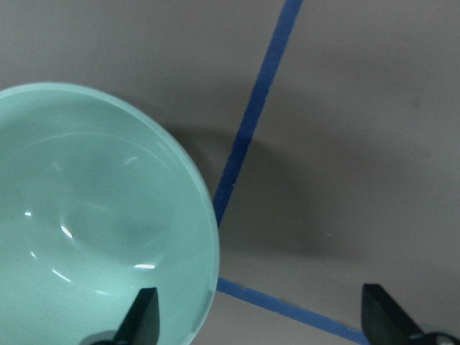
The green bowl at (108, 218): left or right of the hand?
left

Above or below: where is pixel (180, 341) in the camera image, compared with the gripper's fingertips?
below

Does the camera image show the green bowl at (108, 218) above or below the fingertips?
above

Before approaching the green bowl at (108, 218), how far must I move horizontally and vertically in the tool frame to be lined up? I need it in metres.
0.091 metres to the left and 0.023 metres up

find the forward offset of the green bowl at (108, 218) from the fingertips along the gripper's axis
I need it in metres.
0.052 metres

